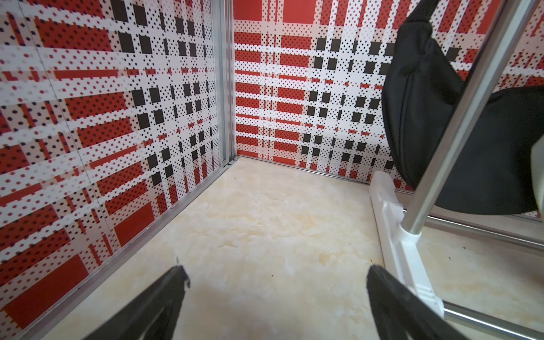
What's the range from the camera to point [465, 188]? (in m) No need to be exact.
=> 0.22
Which has the larger depth value, point [451, 19] or point [194, 314]?
=> point [451, 19]
Point [309, 89] is how far from the camera? (in m) No need to be exact.
=> 0.46
Depth check: which is nearer the camera, point [164, 325] or point [373, 132]?
=> point [164, 325]
I want to know how far point [167, 125] is from the camera. (in m) No need to be exact.
=> 0.36
How far would I have to move to get from point [465, 188] to point [309, 89] in a straight line? (in m) No need to be exact.
=> 0.34
